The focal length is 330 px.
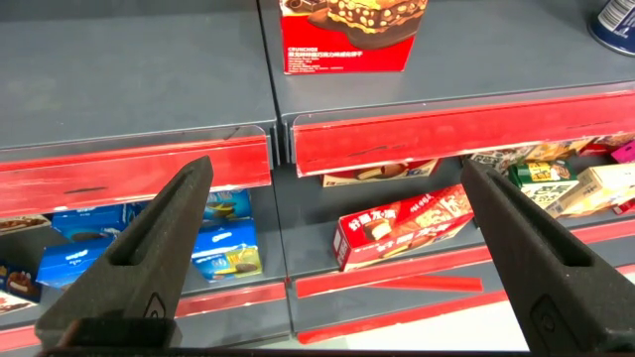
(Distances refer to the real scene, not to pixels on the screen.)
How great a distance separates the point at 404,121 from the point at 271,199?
1.505ft

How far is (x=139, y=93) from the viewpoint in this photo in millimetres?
238

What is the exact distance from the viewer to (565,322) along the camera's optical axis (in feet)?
0.245

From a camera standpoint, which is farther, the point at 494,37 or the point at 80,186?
the point at 494,37

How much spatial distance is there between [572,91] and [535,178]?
0.330 meters

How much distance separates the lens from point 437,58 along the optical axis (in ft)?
0.921

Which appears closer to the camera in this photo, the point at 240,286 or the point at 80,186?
the point at 80,186

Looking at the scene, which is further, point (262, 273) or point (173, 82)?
point (262, 273)

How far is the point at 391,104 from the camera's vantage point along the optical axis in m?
0.249

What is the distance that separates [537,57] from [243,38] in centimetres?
26.2

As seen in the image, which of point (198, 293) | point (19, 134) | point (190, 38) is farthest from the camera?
point (198, 293)

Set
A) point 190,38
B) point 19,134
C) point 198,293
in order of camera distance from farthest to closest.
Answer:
point 198,293 > point 190,38 > point 19,134

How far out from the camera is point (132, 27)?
0.909ft

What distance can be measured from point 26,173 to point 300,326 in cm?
79.6

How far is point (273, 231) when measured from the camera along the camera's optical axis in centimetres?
63.5

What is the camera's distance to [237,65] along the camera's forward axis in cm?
26.0

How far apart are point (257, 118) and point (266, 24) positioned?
4.42 inches

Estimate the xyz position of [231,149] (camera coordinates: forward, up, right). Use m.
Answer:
(0.228, 0.021, -0.059)

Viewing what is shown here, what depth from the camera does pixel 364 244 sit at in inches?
20.36

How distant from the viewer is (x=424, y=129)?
10.03 inches

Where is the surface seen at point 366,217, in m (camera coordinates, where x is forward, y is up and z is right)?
(0.538, -0.064, 0.083)

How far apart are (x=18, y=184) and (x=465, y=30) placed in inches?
14.80

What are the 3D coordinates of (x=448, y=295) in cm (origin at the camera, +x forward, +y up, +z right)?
(96.2, -34.5, 39.3)
